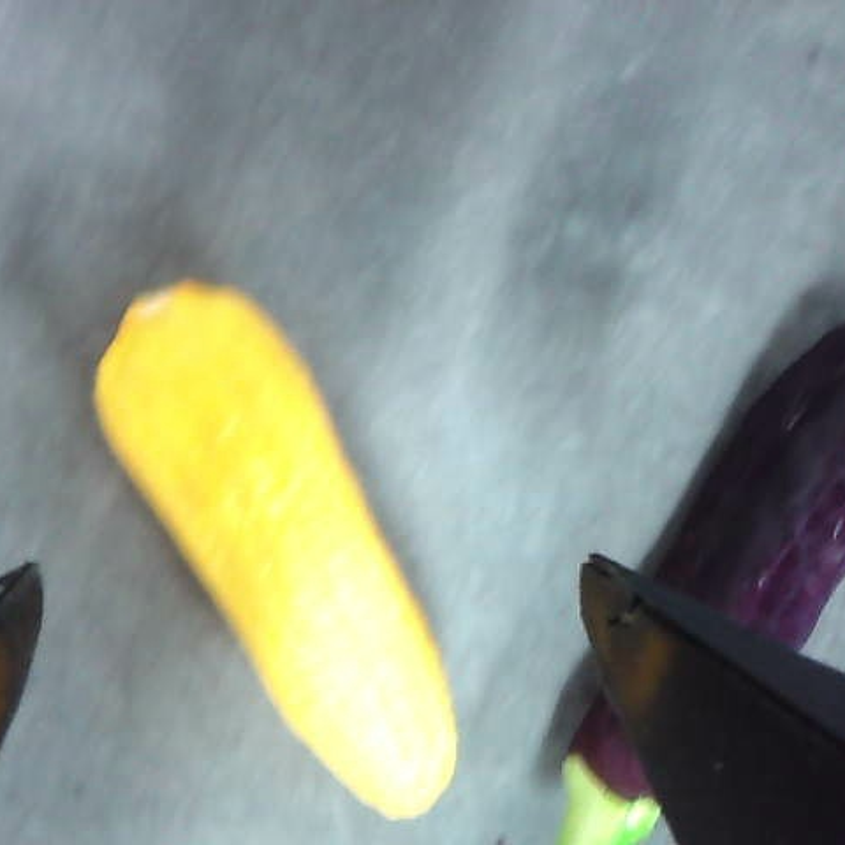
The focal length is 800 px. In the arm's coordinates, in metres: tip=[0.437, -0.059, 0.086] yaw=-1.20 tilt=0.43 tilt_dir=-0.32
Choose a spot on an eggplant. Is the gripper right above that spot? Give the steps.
Eggplant: pixel (768, 537)
Going straight down, the gripper lands at: (267, 548)
Gap right in the image ≈ 0.136 m
Gap up in the image ≈ -0.006 m
Image right, in the arm's axes = (cos(yaw), sin(yaw)) = (cos(-1.20), sin(-1.20)) = (0.362, -0.932)
Image up, in the arm's axes = (-sin(yaw), cos(yaw)) = (0.932, 0.362)
Move = gap right × image right + gap up × image up = 0.136 × (0.362, -0.932) + (-0.006) × (0.932, 0.362) = (0.044, -0.129) m
Goal = tip + move = (0.437, -0.059) + (0.044, -0.129) = (0.481, -0.188) m
Distance to move = √(0.044² + (-0.129)²) = 0.136 m
Lined up (within 0.02 m)? 0.136 ≥ 0.02, so no
